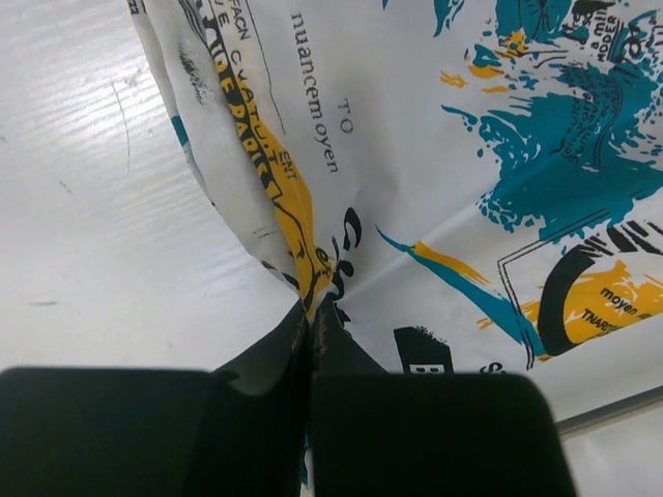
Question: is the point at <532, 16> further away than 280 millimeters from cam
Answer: No

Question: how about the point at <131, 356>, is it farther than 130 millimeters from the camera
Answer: Yes

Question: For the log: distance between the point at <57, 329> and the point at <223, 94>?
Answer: Somewhere around 160 millimeters.

